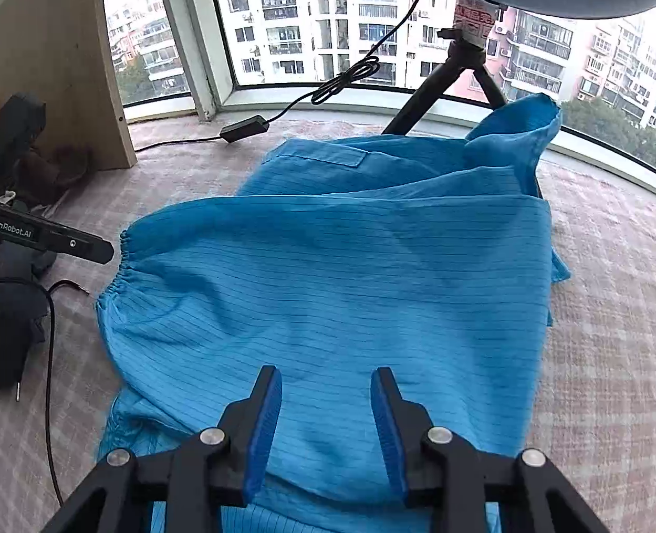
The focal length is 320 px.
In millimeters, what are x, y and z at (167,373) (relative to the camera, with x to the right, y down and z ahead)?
(-101, 65, 177)

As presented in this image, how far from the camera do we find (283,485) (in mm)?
140

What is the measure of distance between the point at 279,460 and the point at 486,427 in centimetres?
11.0

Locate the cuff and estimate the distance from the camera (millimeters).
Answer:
(124, 275), 225 millimeters

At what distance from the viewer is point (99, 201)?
0.34 meters

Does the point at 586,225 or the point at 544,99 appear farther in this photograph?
the point at 586,225

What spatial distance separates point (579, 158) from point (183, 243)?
49.9 cm

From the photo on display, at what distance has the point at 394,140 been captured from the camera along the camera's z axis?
0.833ft

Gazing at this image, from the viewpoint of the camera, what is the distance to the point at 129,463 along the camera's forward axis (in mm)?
57

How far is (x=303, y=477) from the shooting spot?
13.9 centimetres

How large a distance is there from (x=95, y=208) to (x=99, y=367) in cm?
22.4

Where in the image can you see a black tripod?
(428, 97)

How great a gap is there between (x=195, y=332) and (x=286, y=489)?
11.4 centimetres

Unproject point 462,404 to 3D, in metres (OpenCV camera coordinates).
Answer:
(0.069, 0.068, 0.143)

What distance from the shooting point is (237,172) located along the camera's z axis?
329mm

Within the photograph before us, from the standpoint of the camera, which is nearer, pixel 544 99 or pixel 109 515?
pixel 109 515

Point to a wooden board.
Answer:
(51, 62)

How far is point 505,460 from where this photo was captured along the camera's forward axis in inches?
2.50

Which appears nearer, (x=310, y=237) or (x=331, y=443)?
(x=331, y=443)

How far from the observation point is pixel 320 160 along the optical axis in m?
0.27
